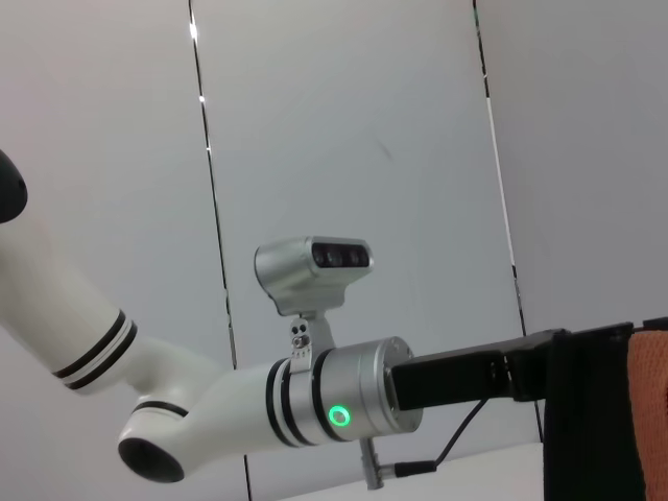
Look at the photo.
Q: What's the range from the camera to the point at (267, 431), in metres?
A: 0.406 m
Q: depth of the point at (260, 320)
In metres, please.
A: 0.825 m
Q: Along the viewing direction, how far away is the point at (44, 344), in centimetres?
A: 41.4 cm
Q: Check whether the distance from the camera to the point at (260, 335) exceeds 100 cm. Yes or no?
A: no
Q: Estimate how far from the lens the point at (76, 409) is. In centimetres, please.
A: 75.2 cm
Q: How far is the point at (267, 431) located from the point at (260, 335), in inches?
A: 16.6 in
